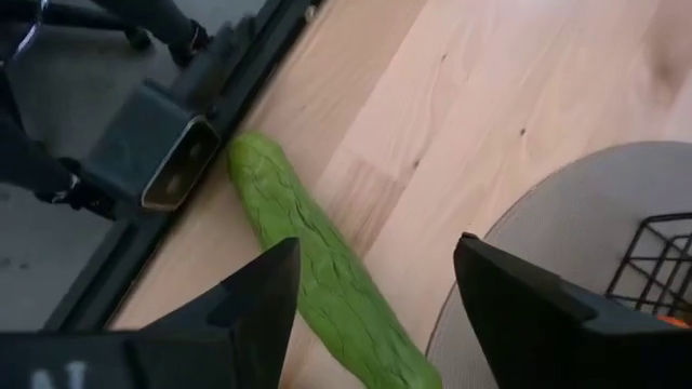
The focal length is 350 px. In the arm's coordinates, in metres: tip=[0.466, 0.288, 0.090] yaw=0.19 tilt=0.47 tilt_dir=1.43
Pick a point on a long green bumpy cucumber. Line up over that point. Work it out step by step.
Long green bumpy cucumber: pixel (314, 275)
Spot straight below the gripper: (350, 242)
Error right in the image ≈ -0.018 m
Error up in the image ≈ -0.013 m
Image right, in the arm's axes = (cos(yaw), sin(yaw)) = (cos(0.19), sin(0.19)) = (0.982, 0.189)
Image up, in the arm's axes = (-sin(yaw), cos(yaw)) = (-0.189, 0.982)
Move = error right × image right + error up × image up = -0.018 × (0.982, 0.189) + (-0.013) × (-0.189, 0.982) = (-0.015, -0.016) m
Target = tip + move = (0.466, 0.288) + (-0.015, -0.016) = (0.451, 0.272) m
Length of the move = √((-0.015)² + (-0.016)²) = 0.022 m
Lined up to begin with (within 0.02 m)? 0.022 ≥ 0.02, so no
